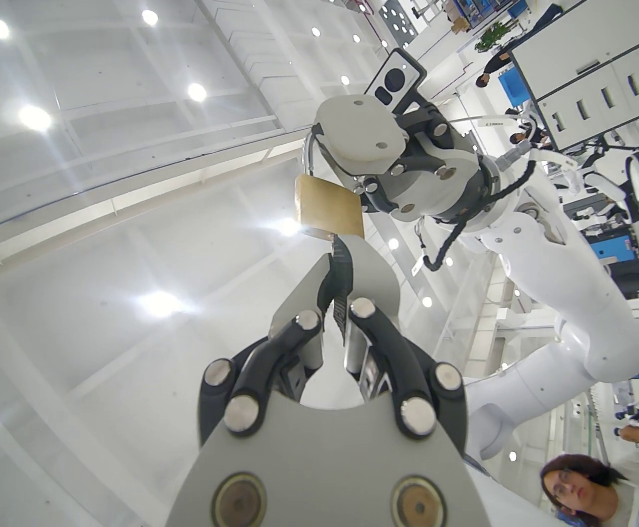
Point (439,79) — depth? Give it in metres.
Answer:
5.214 metres or so.
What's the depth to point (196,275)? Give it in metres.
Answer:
Close to 2.440 metres.
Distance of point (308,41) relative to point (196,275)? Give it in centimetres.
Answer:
The distance is about 464.3 centimetres.
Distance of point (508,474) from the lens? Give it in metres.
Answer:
That's 3.318 metres.
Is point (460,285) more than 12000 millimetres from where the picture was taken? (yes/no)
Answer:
No
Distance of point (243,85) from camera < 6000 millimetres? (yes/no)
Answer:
Yes
